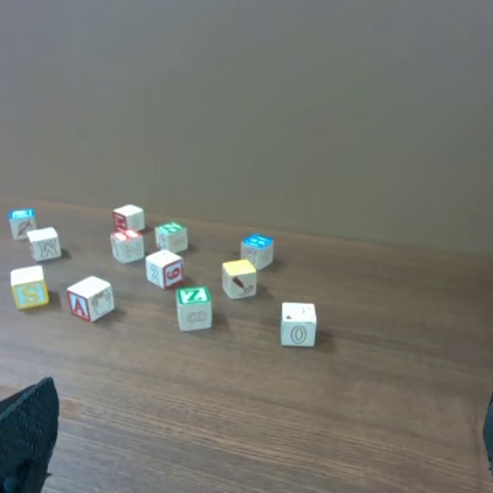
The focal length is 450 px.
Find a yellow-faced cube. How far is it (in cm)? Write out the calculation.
Pixel: (28, 278)
Opposite edges: (25, 269), (33, 306)
Apparent size = √((33 − 25)² + (306 − 269)²) = 38 px
Physical size ≈ 3.9 cm
Distance = focal length × physical size / apparent size = 450 × 3.9 / 38 = 46.2 cm
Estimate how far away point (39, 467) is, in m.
0.088
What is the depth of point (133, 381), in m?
0.359
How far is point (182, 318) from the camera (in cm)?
41.6
